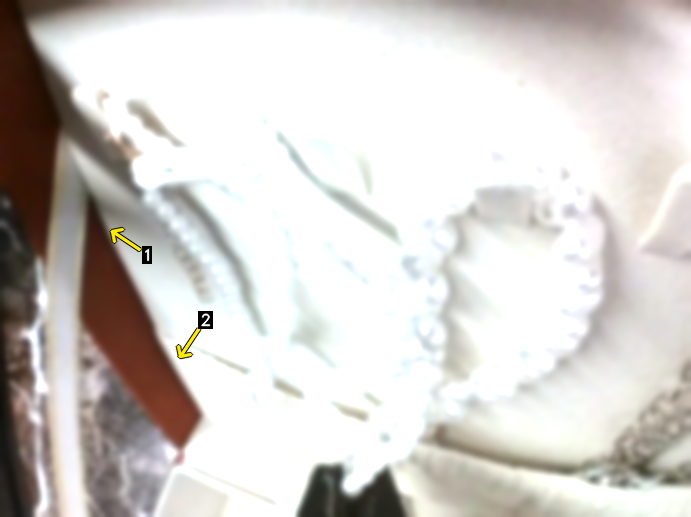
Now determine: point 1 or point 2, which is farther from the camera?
point 2

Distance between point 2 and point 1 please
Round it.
approx. 5 cm

